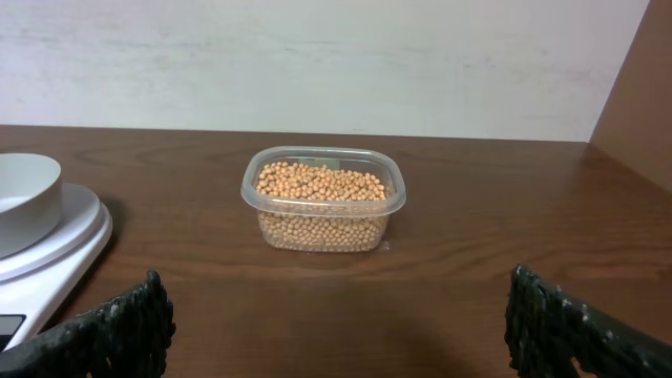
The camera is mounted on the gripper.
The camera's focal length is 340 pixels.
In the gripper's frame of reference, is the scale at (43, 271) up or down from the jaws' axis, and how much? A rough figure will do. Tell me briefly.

The gripper should go 11 centimetres down.

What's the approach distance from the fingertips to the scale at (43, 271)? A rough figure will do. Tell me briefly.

The scale: 15 centimetres.

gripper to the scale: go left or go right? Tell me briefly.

Left, I think.

